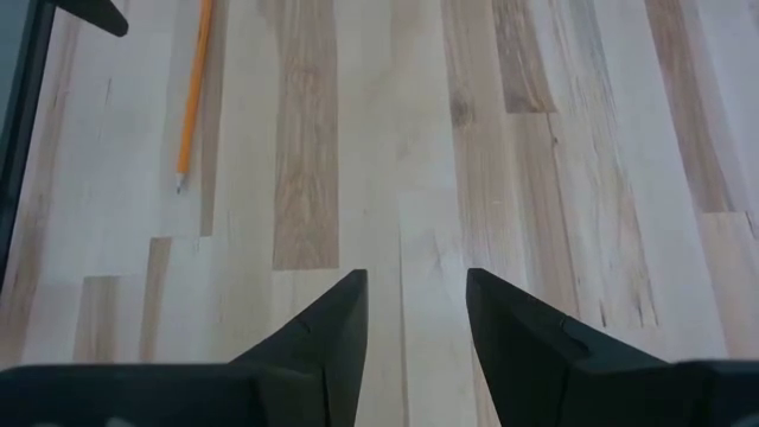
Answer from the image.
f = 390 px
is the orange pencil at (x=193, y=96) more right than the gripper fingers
no

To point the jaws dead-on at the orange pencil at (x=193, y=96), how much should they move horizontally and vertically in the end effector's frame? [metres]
left: 0.16, then up: 0.04

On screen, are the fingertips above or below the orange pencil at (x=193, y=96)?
below

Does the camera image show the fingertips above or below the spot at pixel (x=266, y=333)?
above

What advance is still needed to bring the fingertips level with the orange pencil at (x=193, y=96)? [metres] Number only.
0.21

